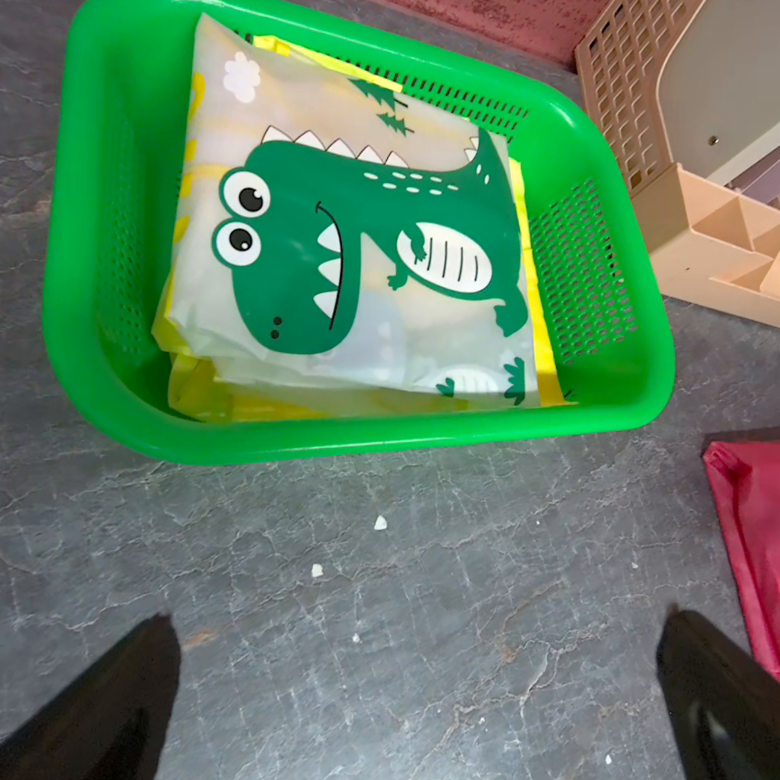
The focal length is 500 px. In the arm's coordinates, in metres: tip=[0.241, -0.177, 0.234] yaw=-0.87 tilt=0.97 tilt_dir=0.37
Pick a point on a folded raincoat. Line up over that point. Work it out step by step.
Folded raincoat: pixel (352, 243)
Going straight down, the gripper lands at: (250, 610)
Gap right in the picture ≈ 0.023 m
Gap up in the picture ≈ 0.186 m
Picture right, in the arm's axes = (cos(yaw), sin(yaw)) = (cos(-0.87), sin(-0.87)) = (0.645, -0.764)
Picture up, in the arm's axes = (-sin(yaw), cos(yaw)) = (0.764, 0.645)
Move = gap right × picture right + gap up × picture up = 0.023 × (0.645, -0.764) + 0.186 × (0.764, 0.645) = (0.157, 0.102) m
Target = tip + move = (0.241, -0.177) + (0.157, 0.102) = (0.398, -0.075) m
Length of the move = √(0.157² + 0.102²) = 0.187 m
Already lined up (within 0.02 m)? 0.187 ≥ 0.02, so no
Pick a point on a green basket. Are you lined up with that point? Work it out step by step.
Green basket: pixel (64, 258)
Going straight down, the gripper lands at: (250, 610)
Gap right in the picture ≈ -0.108 m
Gap up in the picture ≈ 0.130 m
Picture right, in the arm's axes = (cos(yaw), sin(yaw)) = (cos(-0.87), sin(-0.87)) = (0.645, -0.764)
Picture up, in the arm's axes = (-sin(yaw), cos(yaw)) = (0.764, 0.645)
Move = gap right × picture right + gap up × picture up = -0.108 × (0.645, -0.764) + 0.130 × (0.764, 0.645) = (0.030, 0.166) m
Target = tip + move = (0.241, -0.177) + (0.030, 0.166) = (0.271, -0.011) m
Length of the move = √(0.030² + 0.166²) = 0.169 m
Lined up (within 0.02 m)? 0.169 ≥ 0.02, so no
